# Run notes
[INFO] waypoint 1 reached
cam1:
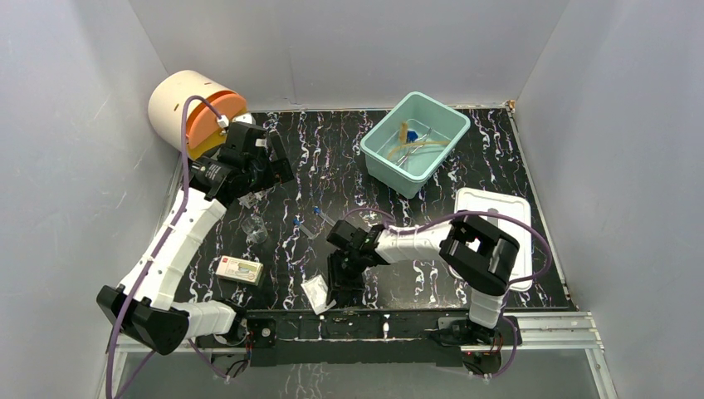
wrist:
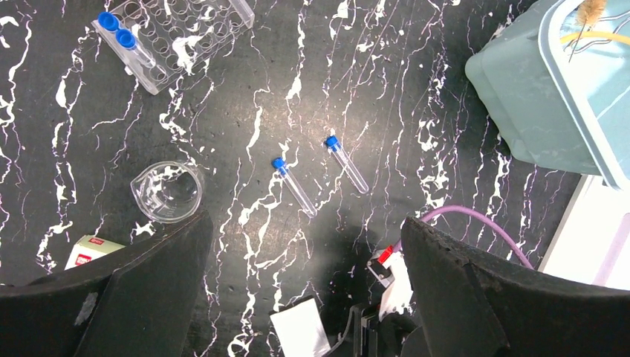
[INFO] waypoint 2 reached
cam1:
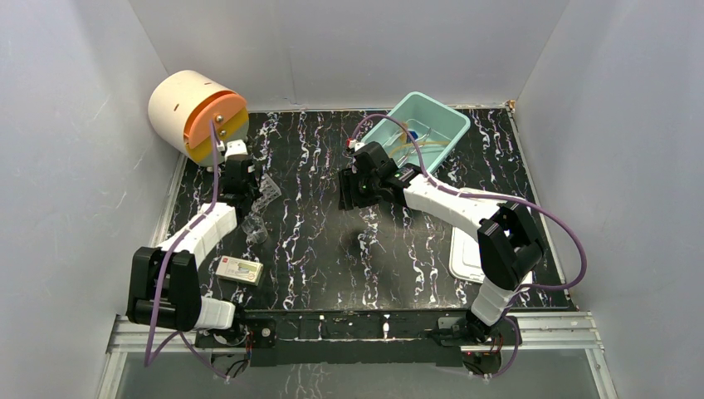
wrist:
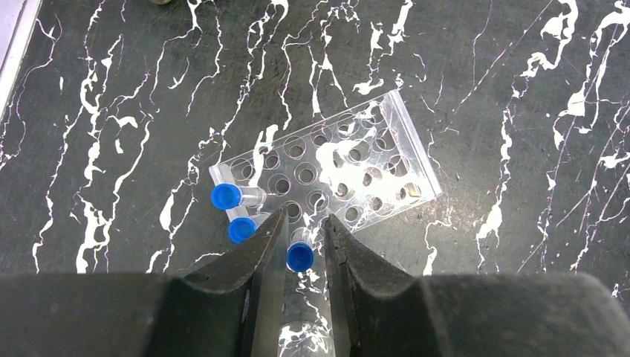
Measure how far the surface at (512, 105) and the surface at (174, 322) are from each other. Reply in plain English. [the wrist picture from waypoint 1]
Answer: About 42.2 cm apart.
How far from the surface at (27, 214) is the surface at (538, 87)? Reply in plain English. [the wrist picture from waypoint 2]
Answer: It's about 40.4 cm.
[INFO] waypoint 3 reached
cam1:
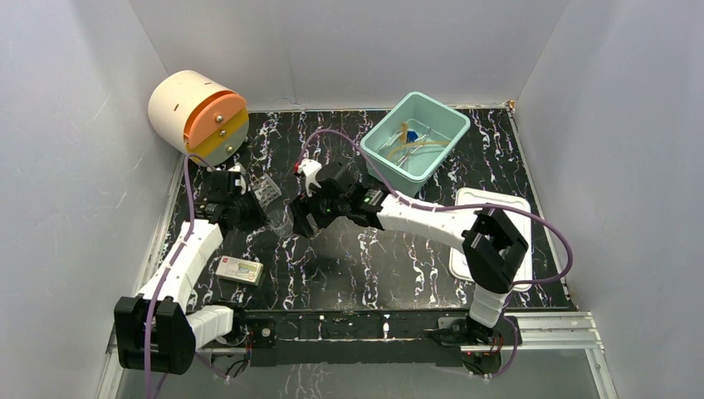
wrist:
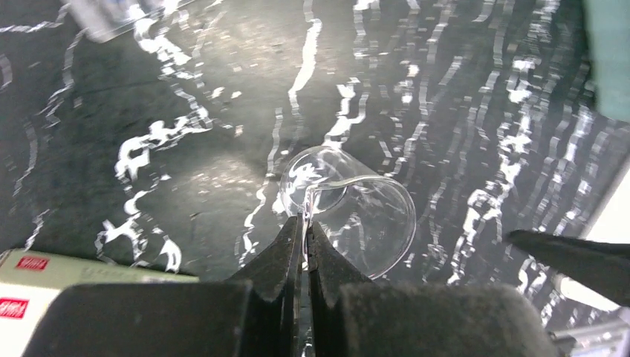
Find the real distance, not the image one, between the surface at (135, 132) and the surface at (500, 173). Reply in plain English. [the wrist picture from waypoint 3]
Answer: It's about 34.5 cm.
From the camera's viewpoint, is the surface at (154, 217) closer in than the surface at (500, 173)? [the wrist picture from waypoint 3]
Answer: Yes
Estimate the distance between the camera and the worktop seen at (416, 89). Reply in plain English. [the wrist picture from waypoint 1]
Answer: Its depth is about 41.5 cm.
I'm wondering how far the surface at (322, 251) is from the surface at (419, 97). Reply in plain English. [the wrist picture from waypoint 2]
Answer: Around 13.7 cm, point to point.
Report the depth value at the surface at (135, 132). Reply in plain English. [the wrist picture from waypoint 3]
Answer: Somewhere near 19.4 cm.
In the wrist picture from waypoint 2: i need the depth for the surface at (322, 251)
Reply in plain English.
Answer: I'd estimate 23.8 cm.
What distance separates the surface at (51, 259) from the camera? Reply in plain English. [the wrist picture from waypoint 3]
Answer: About 19.1 cm from the camera.
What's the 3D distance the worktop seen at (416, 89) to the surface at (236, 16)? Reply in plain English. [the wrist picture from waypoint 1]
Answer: Looks like 23.6 cm.
